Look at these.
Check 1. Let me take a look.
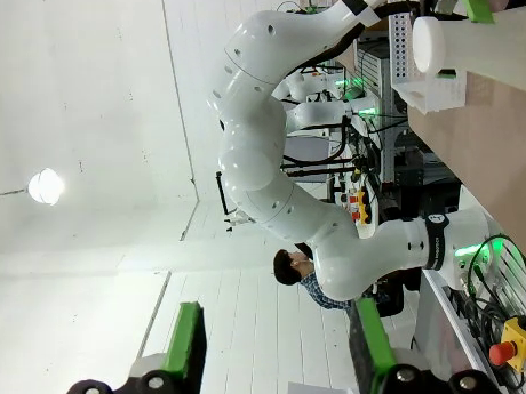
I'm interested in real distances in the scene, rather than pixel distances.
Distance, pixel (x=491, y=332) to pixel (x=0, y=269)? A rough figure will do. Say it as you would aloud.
Four hundred eighty-one centimetres.
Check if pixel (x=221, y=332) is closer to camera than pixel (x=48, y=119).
Yes.
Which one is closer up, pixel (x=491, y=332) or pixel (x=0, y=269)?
Pixel (x=491, y=332).
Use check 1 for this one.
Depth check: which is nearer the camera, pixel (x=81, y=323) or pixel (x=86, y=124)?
Pixel (x=81, y=323).
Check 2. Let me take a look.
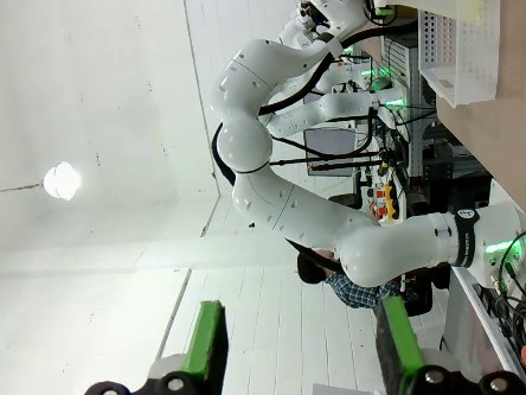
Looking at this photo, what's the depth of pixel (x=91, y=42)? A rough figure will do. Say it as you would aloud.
Four hundred thirty-two centimetres.
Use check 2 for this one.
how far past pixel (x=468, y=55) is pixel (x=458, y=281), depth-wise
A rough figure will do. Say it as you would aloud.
Fifty-one centimetres.
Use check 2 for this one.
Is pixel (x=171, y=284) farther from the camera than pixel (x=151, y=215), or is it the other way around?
Pixel (x=151, y=215).
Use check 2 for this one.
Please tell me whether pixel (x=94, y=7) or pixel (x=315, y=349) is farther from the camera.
Pixel (x=94, y=7).
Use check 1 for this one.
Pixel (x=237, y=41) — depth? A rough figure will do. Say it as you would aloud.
Sixty centimetres.
